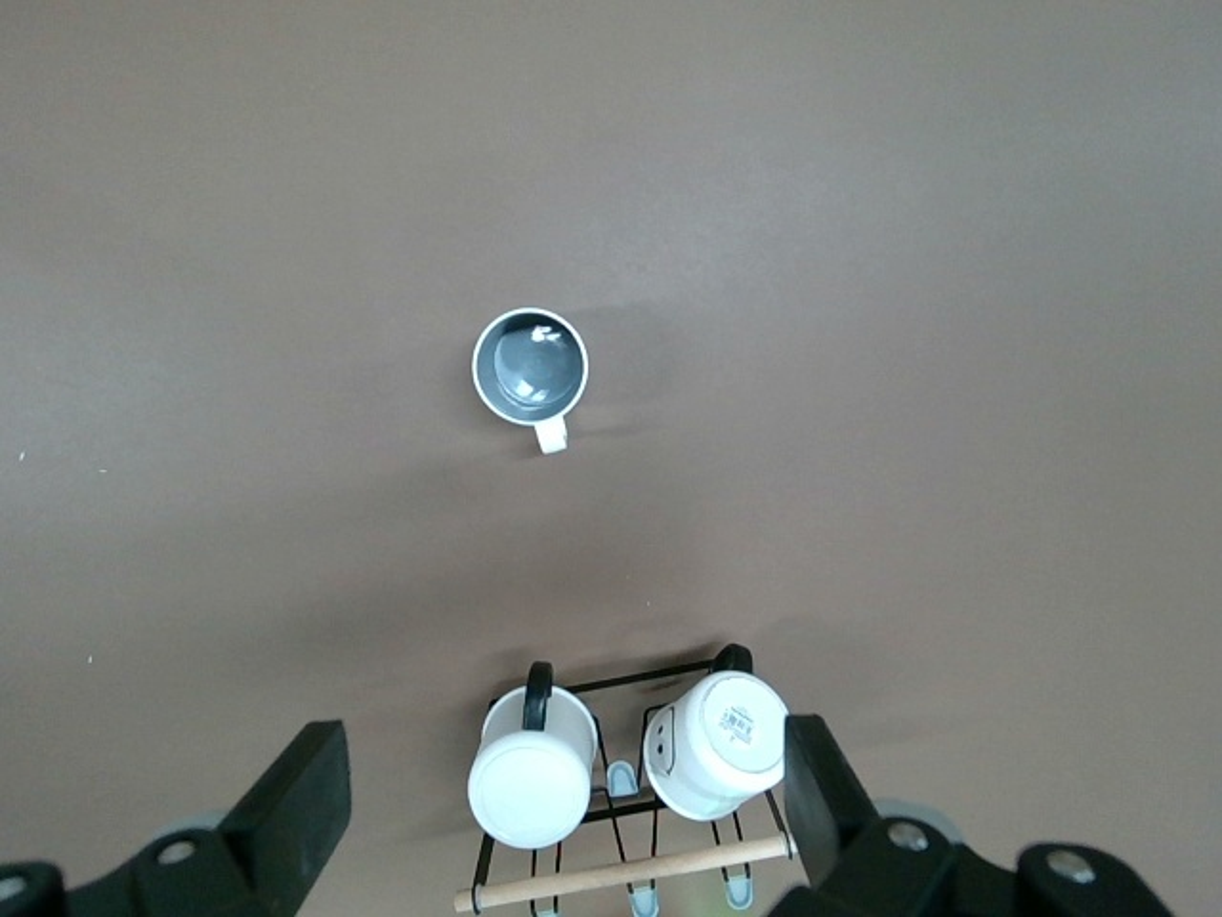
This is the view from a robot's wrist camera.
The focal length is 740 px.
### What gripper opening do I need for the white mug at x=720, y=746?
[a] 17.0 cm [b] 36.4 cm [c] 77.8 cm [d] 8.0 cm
d

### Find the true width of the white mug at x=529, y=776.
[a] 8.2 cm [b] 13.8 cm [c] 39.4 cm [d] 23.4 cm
a

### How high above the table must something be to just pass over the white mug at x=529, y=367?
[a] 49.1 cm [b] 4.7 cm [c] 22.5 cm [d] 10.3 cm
b

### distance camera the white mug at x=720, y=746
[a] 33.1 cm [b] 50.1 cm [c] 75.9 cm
b

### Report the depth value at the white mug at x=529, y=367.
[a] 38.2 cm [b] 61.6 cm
b

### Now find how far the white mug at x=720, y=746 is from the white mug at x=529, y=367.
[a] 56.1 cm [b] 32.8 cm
b

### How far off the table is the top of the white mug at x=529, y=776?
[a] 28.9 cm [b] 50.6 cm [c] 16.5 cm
c

